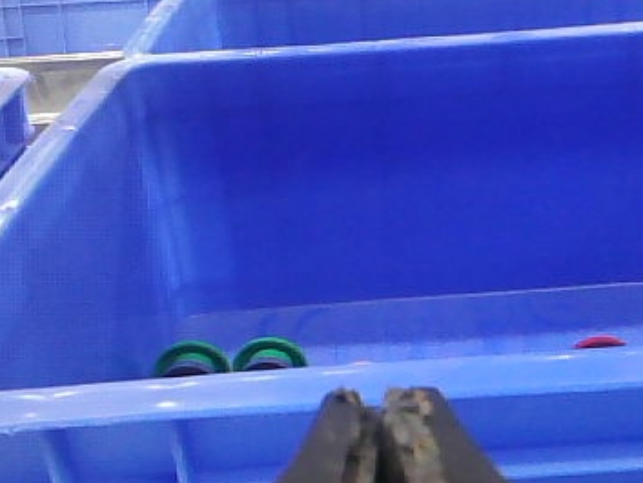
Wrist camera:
Depth of pixel column 226, row 478 from the viewer? around 8.6in
Which is closer: pixel column 257, row 469, pixel column 173, row 97? pixel column 257, row 469
Does pixel column 527, row 135 fall at a range of less than 40in from the camera? yes
Report the depth value at pixel column 379, row 318. around 20.9in
Distance of pixel column 164, row 172 from the lens? around 19.9in
Between pixel column 164, row 172 and pixel column 379, row 318, what's the distance? around 5.9in
Please give distance of pixel column 257, row 469 from pixel column 226, row 478. around 0.3in
distance camera pixel column 605, row 201 around 20.4in
